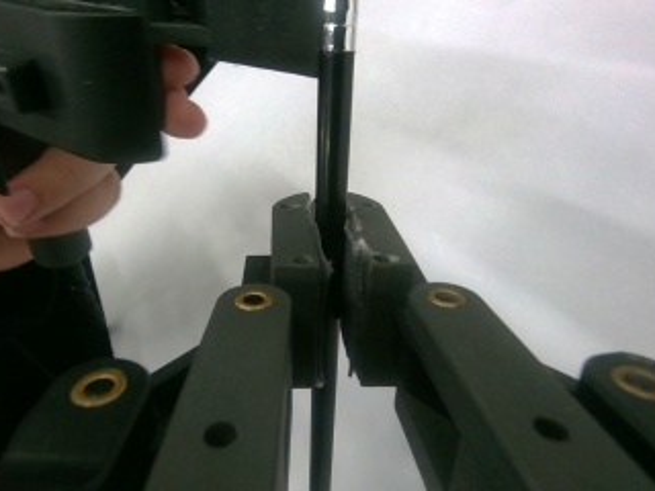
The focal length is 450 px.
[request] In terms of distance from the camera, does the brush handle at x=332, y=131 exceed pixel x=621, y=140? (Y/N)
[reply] N
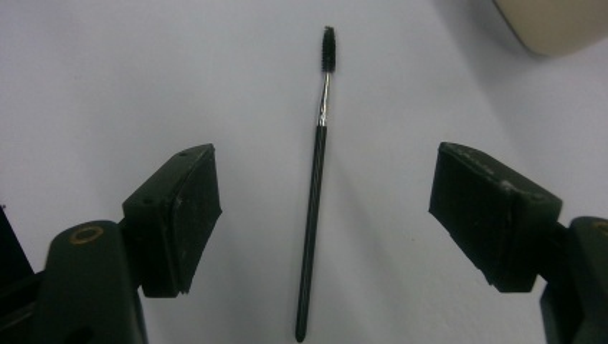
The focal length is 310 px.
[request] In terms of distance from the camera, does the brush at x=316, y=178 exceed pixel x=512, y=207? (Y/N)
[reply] Y
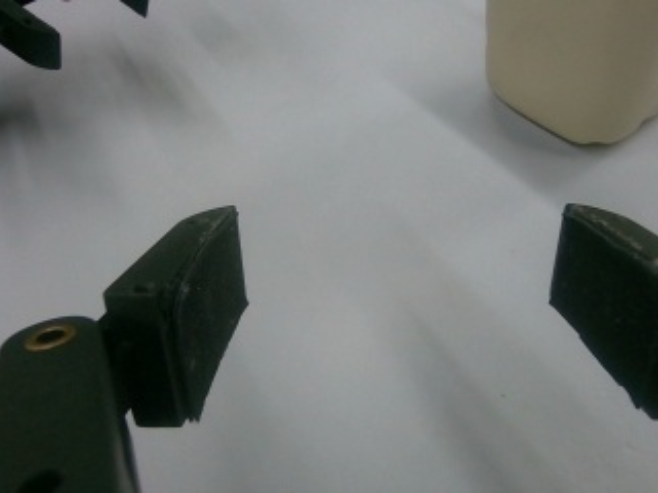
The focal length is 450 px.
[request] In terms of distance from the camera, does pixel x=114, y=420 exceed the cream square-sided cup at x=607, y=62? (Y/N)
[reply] N
